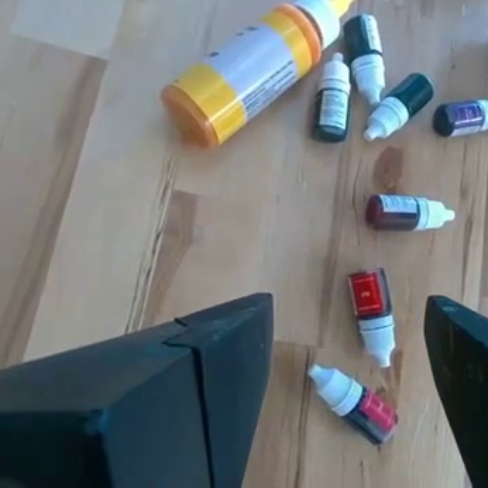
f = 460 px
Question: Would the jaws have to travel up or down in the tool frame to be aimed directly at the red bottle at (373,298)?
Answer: Down.

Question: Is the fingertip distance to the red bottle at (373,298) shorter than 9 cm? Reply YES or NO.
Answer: NO.

